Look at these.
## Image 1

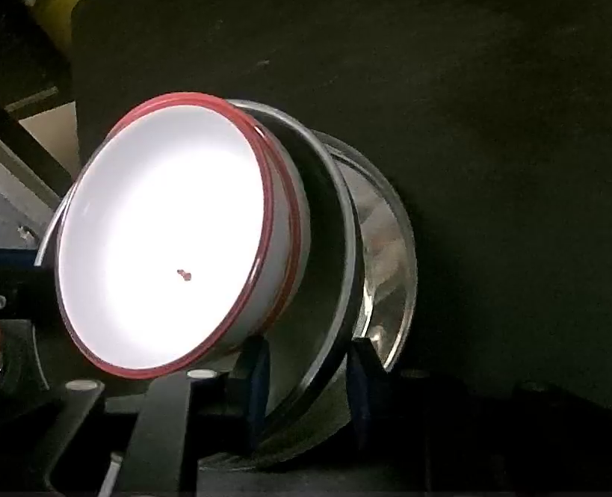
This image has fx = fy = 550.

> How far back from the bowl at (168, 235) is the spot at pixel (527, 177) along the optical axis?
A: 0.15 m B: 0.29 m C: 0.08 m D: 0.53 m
C
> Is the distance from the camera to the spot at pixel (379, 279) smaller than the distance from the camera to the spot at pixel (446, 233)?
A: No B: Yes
B
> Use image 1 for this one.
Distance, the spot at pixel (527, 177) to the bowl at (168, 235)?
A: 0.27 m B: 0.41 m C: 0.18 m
C
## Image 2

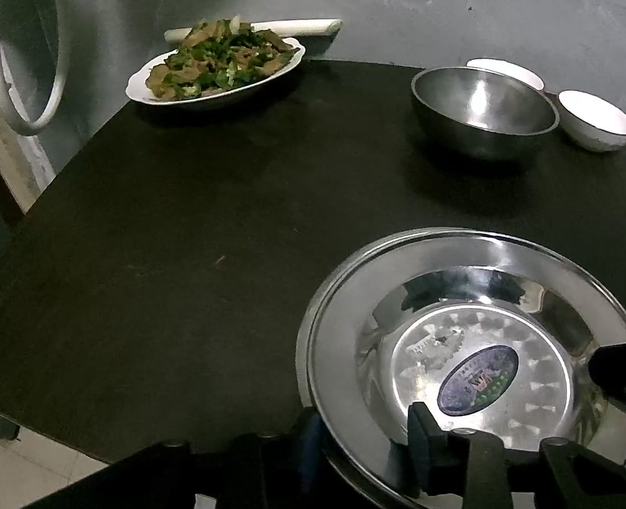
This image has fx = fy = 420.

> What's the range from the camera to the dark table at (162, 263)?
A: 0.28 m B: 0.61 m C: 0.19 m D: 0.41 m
A
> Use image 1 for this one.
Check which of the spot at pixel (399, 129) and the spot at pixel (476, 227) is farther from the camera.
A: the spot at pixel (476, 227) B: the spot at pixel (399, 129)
B
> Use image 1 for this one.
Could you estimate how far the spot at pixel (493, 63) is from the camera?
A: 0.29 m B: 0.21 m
A
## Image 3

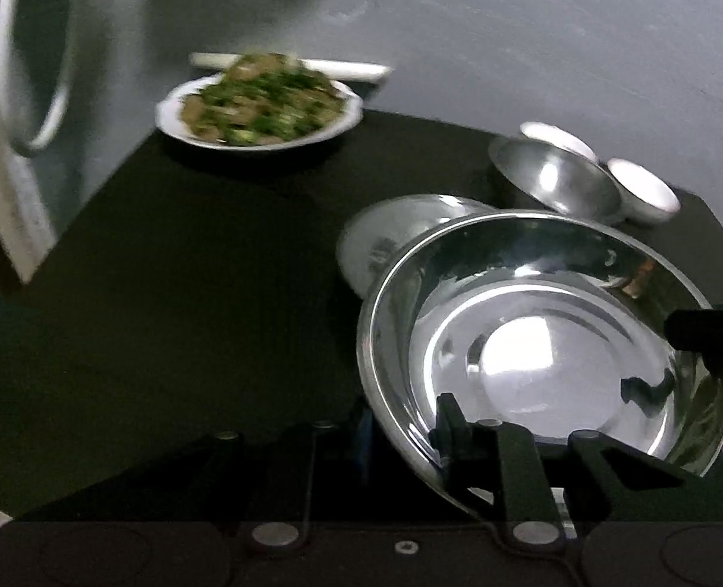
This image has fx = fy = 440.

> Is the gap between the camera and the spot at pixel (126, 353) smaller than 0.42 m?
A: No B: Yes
B
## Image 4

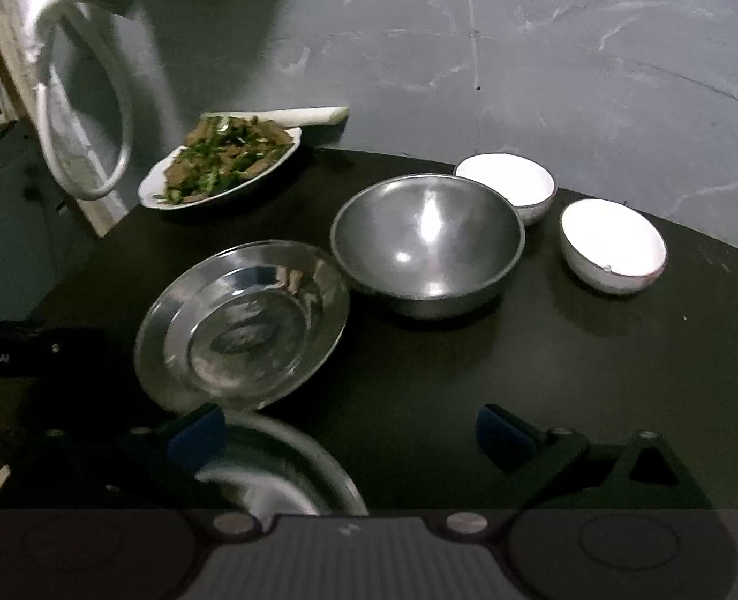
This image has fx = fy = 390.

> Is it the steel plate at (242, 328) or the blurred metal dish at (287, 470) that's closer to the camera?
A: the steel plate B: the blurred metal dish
B
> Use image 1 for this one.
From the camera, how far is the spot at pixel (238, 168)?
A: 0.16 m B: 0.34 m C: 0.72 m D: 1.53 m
A
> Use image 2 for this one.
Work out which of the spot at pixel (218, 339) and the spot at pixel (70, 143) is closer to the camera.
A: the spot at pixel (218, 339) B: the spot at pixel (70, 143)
A
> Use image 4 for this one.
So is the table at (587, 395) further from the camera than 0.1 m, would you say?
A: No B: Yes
B
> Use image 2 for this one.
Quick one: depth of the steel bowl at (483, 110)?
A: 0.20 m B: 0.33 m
B
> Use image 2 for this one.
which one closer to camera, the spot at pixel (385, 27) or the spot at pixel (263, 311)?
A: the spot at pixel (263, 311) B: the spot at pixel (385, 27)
A
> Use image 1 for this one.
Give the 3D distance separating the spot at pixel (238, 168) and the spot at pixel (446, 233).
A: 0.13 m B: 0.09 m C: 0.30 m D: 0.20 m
A
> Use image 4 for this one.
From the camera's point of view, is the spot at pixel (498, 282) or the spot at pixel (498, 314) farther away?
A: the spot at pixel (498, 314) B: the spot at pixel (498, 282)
A
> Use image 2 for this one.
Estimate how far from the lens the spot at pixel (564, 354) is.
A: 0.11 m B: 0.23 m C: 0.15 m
C
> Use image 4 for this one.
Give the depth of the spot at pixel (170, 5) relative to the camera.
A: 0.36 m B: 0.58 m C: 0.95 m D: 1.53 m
A
